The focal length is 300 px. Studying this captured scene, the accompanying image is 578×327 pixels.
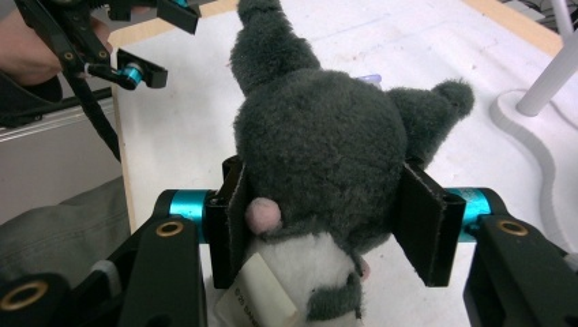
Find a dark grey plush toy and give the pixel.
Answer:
[321, 149]

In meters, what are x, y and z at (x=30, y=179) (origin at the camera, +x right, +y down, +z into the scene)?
(-0.977, 0.061, 1.114)

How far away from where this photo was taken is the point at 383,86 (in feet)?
1.133

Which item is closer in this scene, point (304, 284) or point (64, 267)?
point (304, 284)

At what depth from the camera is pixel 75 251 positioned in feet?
1.071

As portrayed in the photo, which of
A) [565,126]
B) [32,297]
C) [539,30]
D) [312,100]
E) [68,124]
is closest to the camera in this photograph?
[32,297]

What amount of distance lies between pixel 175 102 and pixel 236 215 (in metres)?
0.316

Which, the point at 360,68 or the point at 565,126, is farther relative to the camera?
the point at 360,68

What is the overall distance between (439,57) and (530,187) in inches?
7.41

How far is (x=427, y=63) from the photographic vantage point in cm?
36.3

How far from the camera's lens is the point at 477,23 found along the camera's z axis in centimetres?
40.1

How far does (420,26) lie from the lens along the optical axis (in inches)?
16.06

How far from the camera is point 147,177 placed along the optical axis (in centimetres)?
29.5

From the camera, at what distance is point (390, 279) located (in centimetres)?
22.5

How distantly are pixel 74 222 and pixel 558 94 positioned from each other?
0.559 meters

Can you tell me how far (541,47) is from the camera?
361mm

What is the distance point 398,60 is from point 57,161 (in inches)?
51.54

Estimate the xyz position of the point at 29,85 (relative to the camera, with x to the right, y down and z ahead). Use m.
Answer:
(-0.261, -0.079, 0.296)
